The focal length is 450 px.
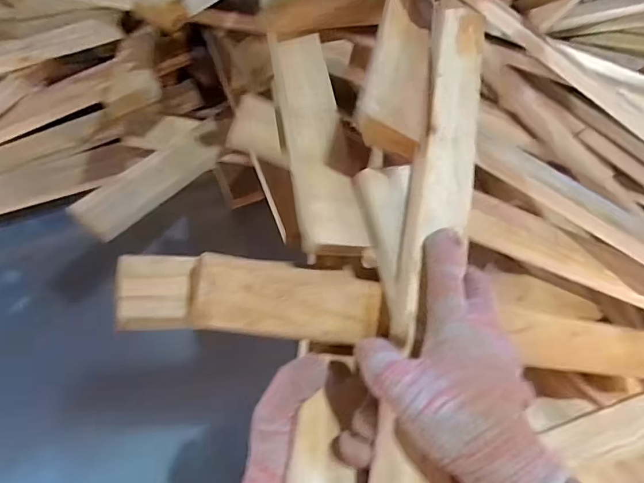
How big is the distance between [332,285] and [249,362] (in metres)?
0.280

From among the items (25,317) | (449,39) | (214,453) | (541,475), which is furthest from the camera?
(25,317)

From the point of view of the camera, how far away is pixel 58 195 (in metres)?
0.631

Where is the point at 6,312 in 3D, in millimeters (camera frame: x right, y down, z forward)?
(-413, 93, 592)

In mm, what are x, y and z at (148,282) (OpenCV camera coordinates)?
(-120, 28, 311)

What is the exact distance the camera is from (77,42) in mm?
656

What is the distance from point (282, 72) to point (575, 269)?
364mm

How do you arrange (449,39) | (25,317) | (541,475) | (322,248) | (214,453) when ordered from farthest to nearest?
(25,317) → (214,453) → (449,39) → (322,248) → (541,475)

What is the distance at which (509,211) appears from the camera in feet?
1.577

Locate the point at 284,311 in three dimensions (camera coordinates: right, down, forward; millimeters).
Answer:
(-26, 50, 318)

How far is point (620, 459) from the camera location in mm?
495

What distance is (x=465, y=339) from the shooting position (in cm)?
29.2

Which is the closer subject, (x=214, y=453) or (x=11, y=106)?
(x=214, y=453)

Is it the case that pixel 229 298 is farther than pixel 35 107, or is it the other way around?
pixel 35 107

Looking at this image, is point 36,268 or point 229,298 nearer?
point 229,298

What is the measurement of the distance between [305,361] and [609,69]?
2.232 feet

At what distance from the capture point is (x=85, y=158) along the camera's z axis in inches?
24.91

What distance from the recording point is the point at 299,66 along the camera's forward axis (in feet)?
1.407

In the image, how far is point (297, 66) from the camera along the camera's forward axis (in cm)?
42.9

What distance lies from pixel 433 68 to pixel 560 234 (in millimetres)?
235

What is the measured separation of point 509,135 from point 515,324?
11.35 inches

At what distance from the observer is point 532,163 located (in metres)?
0.500

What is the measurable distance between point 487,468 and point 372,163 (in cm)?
27.4
